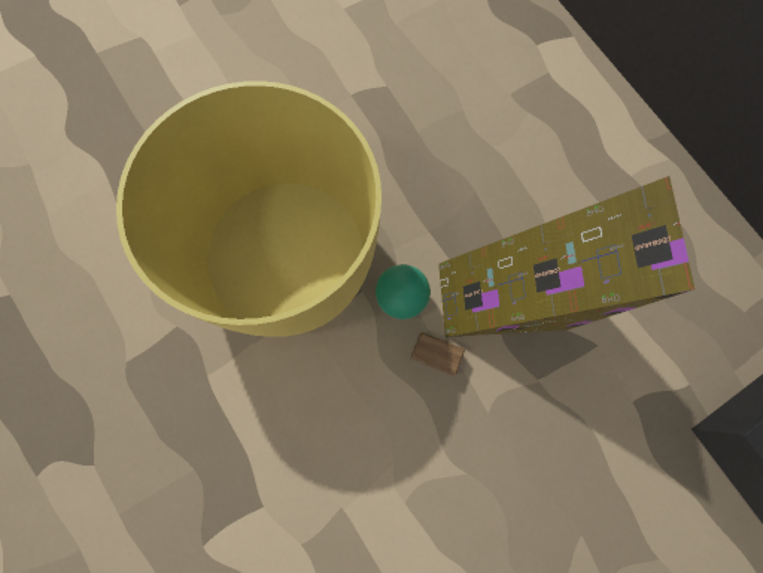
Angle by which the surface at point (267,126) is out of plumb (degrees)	2
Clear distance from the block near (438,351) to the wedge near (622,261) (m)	0.006
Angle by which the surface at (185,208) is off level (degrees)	85
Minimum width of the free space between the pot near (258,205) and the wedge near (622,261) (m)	0.061
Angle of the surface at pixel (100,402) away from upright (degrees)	90
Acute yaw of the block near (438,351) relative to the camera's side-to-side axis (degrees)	22
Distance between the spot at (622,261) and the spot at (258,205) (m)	0.274
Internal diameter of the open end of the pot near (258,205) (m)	0.144
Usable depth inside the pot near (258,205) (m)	0.113
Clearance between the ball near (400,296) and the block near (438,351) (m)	0.013
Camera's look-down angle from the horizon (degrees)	76
